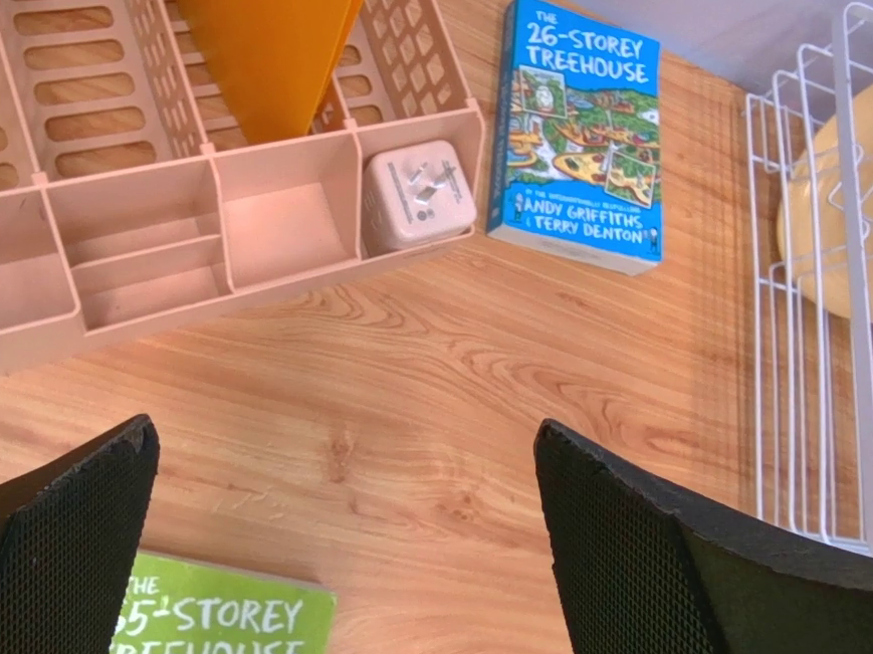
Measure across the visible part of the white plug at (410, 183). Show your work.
Actual span ≈ 6.0 cm
Opposite edges: (401, 147), (425, 243)
Span in the image = √((425 − 401)² + (243 − 147)²) = 99 px
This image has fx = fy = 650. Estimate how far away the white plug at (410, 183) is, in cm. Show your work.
Depth = focal length × actual span ÷ span in the image = 650 × 6.0 ÷ 99 = 39.4 cm
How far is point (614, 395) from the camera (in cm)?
48.1
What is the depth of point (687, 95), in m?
0.57
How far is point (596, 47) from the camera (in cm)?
51.2
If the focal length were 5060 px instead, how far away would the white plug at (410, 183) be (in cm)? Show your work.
Depth = focal length × actual span ÷ span in the image = 5060 × 6.0 ÷ 99 = 306.7 cm
